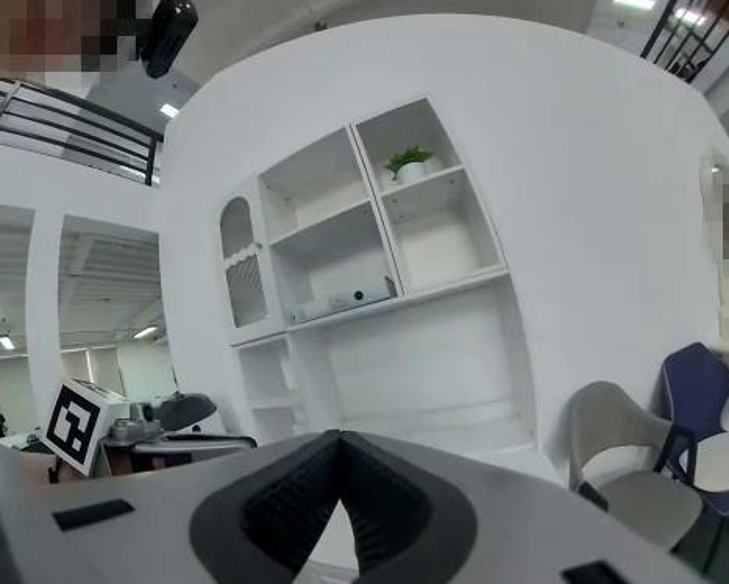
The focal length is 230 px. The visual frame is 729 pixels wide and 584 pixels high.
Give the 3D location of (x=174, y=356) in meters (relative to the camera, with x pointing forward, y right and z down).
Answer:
(1.348, -1.374, 0.441)

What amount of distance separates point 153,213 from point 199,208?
0.729 metres

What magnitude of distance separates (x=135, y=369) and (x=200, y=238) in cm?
563.6

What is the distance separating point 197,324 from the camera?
1.268 m

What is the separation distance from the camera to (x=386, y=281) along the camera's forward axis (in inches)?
26.49

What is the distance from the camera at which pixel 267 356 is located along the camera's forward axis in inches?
39.18

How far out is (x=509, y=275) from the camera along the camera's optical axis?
1.933 ft

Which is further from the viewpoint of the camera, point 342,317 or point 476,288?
point 476,288

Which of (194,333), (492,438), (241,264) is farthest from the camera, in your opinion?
(194,333)

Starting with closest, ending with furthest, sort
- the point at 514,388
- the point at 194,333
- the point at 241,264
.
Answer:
the point at 514,388, the point at 241,264, the point at 194,333

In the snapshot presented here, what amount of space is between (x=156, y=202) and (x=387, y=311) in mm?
2209

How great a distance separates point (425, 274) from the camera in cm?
89.2

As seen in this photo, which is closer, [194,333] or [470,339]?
[470,339]

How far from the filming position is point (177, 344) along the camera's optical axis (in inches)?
52.81

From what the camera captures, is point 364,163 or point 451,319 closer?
point 364,163

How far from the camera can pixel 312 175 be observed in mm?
971

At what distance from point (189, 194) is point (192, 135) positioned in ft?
2.079

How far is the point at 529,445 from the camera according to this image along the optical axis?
1.751 ft

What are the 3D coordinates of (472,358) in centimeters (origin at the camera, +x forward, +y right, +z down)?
(81.0, 39.8, 23.4)

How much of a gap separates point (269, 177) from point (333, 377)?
0.887 m

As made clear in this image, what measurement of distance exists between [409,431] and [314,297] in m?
0.688

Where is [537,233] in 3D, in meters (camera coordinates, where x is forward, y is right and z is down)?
(0.779, 0.640, -0.227)

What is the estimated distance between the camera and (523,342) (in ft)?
1.890
